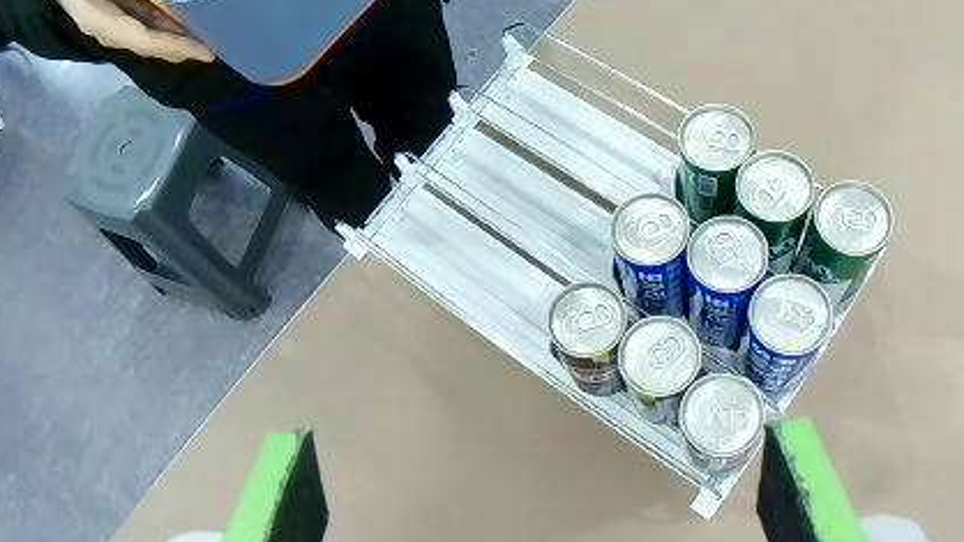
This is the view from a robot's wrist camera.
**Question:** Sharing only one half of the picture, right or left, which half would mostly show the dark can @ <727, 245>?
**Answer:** Right.

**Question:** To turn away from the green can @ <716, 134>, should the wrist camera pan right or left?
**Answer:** Left.

